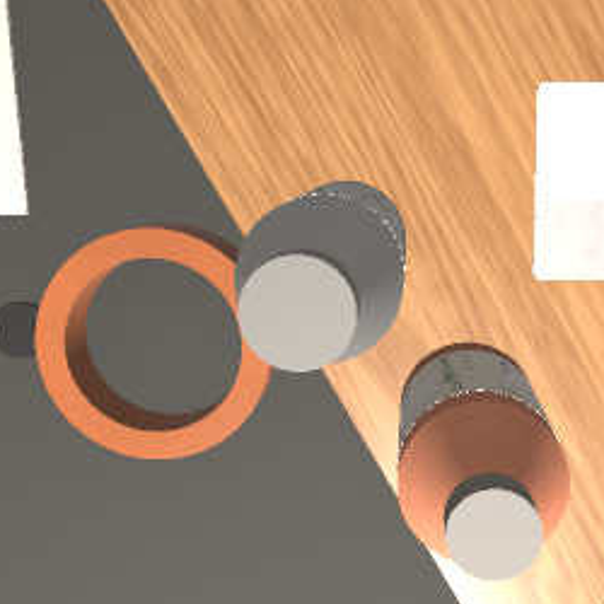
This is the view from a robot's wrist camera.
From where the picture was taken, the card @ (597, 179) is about 35 cm away.
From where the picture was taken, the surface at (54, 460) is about 41 cm away.
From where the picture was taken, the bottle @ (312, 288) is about 21 cm away.
